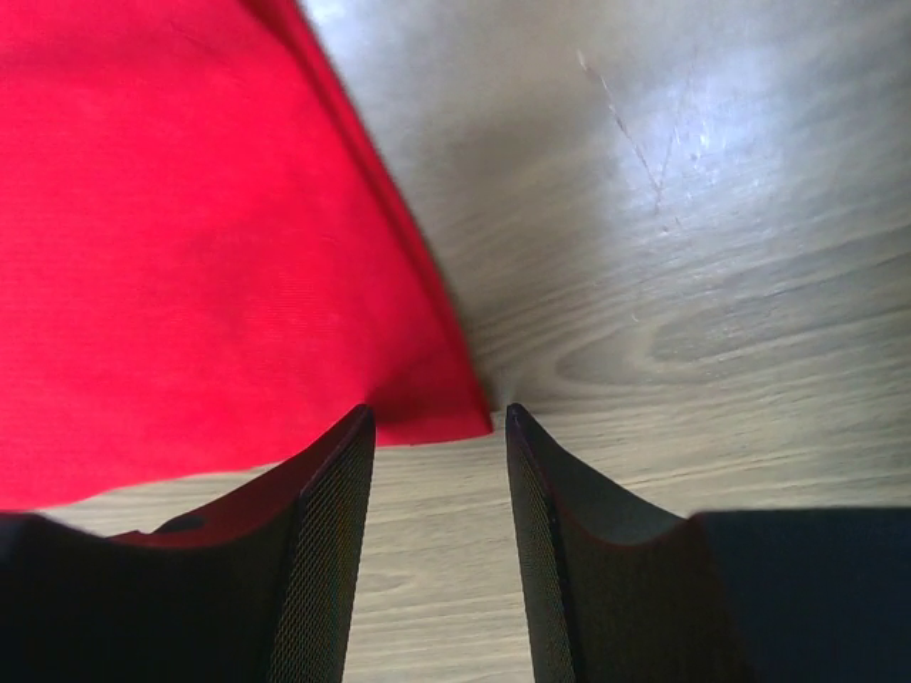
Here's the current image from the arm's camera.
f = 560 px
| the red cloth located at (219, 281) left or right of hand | Left |
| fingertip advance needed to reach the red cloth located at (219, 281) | 21 mm |
